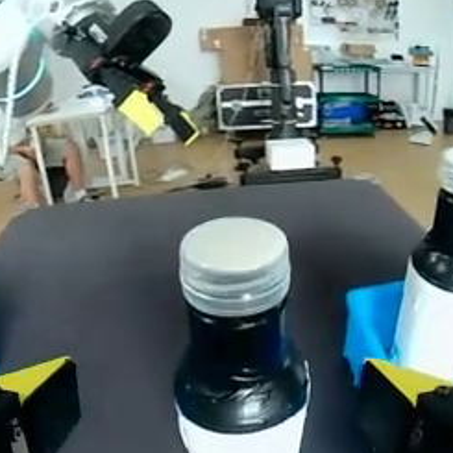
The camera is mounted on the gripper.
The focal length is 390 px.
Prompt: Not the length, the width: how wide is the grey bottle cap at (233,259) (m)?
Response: Around 0.037 m

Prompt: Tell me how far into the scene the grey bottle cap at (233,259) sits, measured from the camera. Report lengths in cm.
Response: Around 13.0 cm

